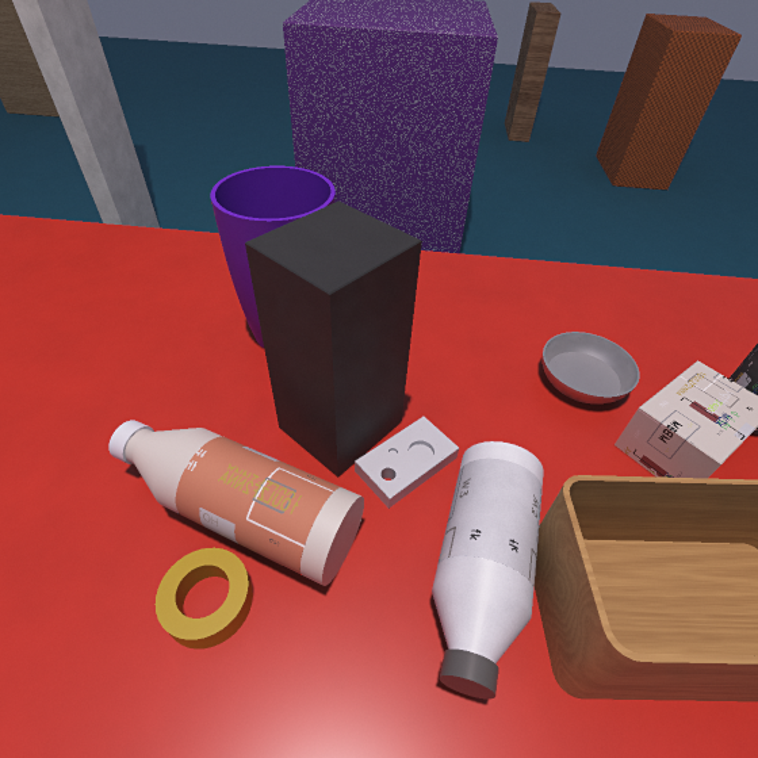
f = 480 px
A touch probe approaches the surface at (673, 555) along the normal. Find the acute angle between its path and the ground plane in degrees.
90

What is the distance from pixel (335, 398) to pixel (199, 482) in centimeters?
10.2

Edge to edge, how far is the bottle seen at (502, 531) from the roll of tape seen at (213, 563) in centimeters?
11.3

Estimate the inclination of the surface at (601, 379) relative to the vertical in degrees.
90

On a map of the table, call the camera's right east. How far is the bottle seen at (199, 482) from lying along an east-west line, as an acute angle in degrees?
25

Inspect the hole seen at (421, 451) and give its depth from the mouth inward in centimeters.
0.5

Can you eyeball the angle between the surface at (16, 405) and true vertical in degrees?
90

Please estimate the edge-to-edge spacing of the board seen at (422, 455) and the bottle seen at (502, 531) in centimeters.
1.5

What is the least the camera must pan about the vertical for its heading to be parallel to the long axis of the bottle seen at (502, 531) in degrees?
15

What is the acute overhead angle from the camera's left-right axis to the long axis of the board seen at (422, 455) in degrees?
40

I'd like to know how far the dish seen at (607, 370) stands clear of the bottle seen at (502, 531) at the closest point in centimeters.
10.8

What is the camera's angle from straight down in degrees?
44

